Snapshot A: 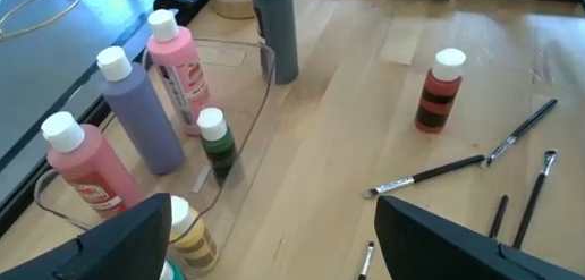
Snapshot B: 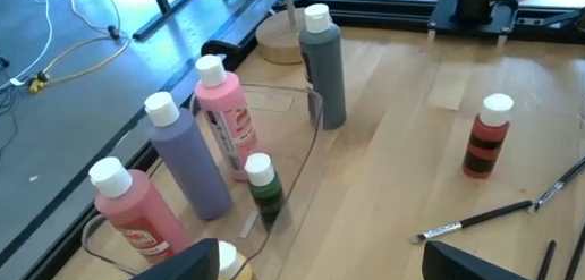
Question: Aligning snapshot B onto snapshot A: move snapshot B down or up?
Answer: Up.

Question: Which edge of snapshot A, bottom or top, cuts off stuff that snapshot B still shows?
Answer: Top.

